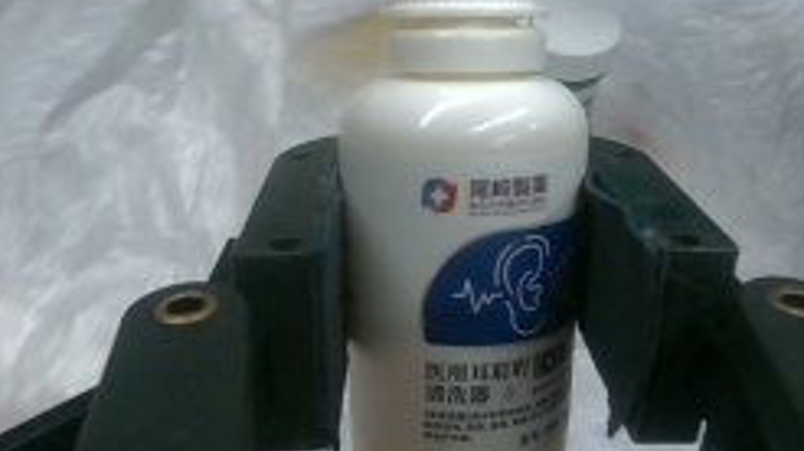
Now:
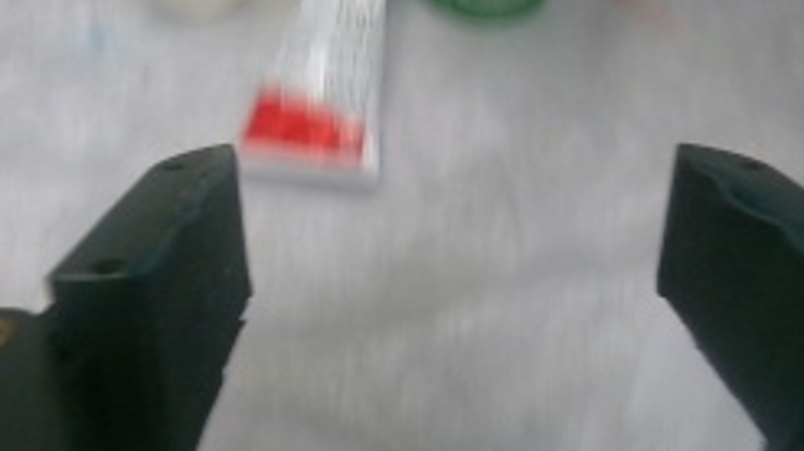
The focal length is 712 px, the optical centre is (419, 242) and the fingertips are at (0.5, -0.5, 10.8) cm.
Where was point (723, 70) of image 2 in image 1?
[712, 194]
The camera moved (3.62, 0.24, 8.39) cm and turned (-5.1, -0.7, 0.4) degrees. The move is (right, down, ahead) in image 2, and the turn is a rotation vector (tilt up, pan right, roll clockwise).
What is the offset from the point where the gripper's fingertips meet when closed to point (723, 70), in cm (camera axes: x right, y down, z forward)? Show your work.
Same point in image 1: (712, 194)
Lens distortion: small
Without the rotation = (712, 194) rotated by (5.1, 0.7, -0.4) degrees = (725, 127)
Parallax in y = 127 - 70 = 57 px
Pixels from centre = 127 - 242 = -115 px
Depth = (focal length * move down - pixels from centre * move ahead) / parallax = (712 * 0.24 - (-115) * 8.39) / 57 = (170.88 - (-964.85)) / 57 = 1135.73 / 57 = 19.9 cm
Right of the camera = (x - centre x) * depth / focal length = (723 - 419) * 19.9 / 712 = 8.5 cm
Down from the camera = (y - centre y) * depth / focal length = (70 - 242) * 19.9 / 712 = -4.8 cm
From the fingertips = (right, down, depth) - fingertips = (8.5, -4.8, 19.9) - (0.5, -0.5, 10.8) = (8.0, -4.3, 9.1) cm
If I closed now, would that point be between the fingertips? no
